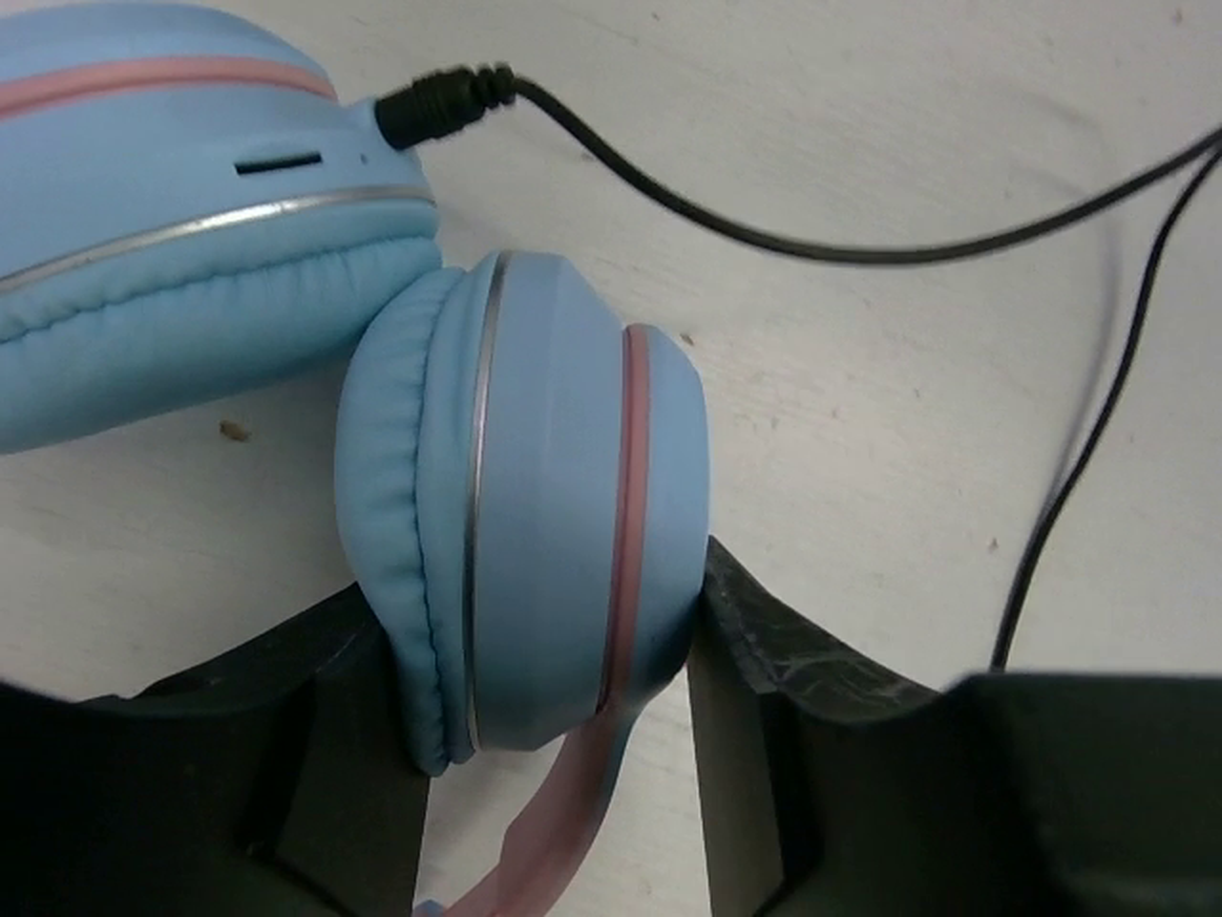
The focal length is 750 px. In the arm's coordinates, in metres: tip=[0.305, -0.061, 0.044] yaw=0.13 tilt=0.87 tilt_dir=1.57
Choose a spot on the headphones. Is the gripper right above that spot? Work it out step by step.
Headphones: pixel (545, 516)
Where the gripper would land: (569, 550)
Offset right in the image ≈ -0.009 m
Offset up in the image ≈ 0.011 m
Image right, in the arm's axes = (cos(yaw), sin(yaw)) = (cos(0.13), sin(0.13)) = (0.992, 0.130)
Image up, in the arm's axes = (-sin(yaw), cos(yaw)) = (-0.130, 0.992)
Move = offset right × image right + offset up × image up = -0.009 × (0.992, 0.130) + 0.011 × (-0.130, 0.992) = (-0.010, 0.010) m
Goal = tip + move = (0.305, -0.061) + (-0.010, 0.010) = (0.295, -0.051) m
Length of the move = √((-0.010)² + 0.010²) = 0.014 m
Lined up (within 0.02 m)? 0.014 < 0.02, so yes
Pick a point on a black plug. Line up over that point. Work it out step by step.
Black plug: pixel (440, 106)
Where the gripper would land: (569, 550)
Offset right in the image ≈ -0.022 m
Offset up in the image ≈ 0.069 m
Image right, in the arm's axes = (cos(yaw), sin(yaw)) = (cos(0.13), sin(0.13)) = (0.992, 0.130)
Image up, in the arm's axes = (-sin(yaw), cos(yaw)) = (-0.130, 0.992)
Move = offset right × image right + offset up × image up = -0.022 × (0.992, 0.130) + 0.069 × (-0.130, 0.992) = (-0.031, 0.066) m
Goal = tip + move = (0.305, -0.061) + (-0.031, 0.066) = (0.274, 0.005) m
Length of the move = √((-0.031)² + 0.066²) = 0.073 m
Lined up before moving (within 0.02 m)? 0.073 ≥ 0.02, so no
